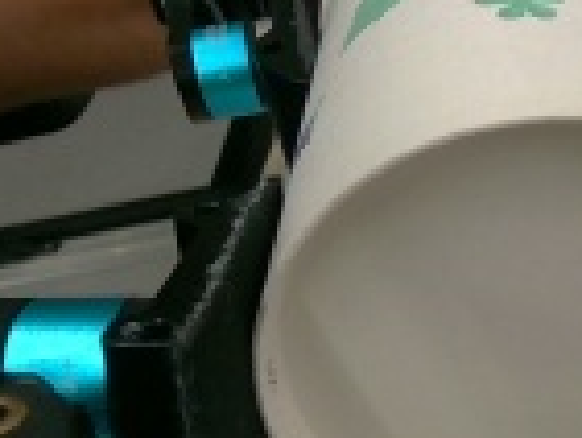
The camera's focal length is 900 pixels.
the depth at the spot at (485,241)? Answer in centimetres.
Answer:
It's 7.1 centimetres away.
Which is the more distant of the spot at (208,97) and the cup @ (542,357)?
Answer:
The spot at (208,97) is deeper.
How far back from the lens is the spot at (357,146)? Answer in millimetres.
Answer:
75 millimetres, roughly.
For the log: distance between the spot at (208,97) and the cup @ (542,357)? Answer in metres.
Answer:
About 0.090 metres apart.
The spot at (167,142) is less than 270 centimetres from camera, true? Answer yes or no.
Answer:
Yes.
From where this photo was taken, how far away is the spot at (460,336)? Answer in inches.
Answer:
It's 3.0 inches away.
